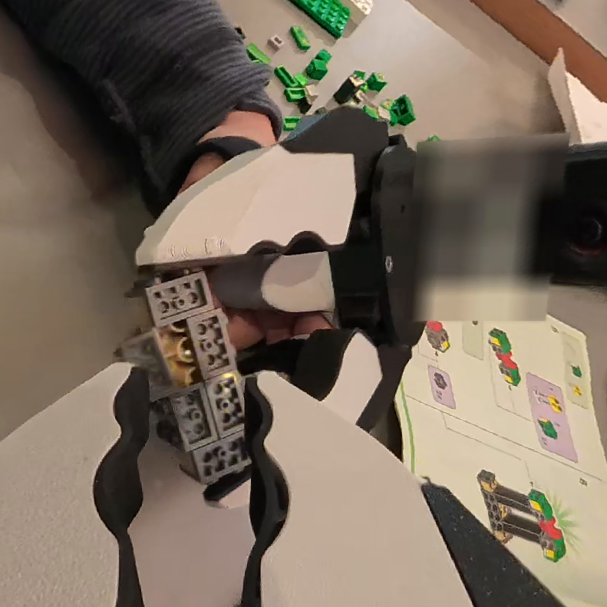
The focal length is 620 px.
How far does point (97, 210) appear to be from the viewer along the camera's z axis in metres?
0.289

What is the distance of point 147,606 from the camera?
213 mm

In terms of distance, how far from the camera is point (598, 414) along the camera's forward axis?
0.449 m

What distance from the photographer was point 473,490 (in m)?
0.322

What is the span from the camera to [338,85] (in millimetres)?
448

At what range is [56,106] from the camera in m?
0.304
